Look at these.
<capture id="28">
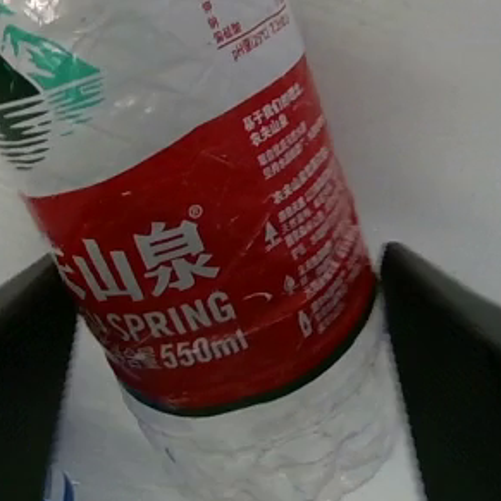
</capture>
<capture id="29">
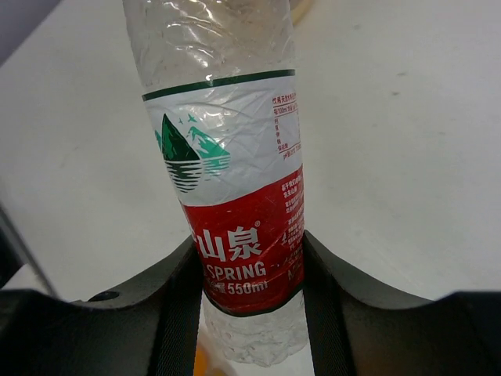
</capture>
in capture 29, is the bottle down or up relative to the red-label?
Up
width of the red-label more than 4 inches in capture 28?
No
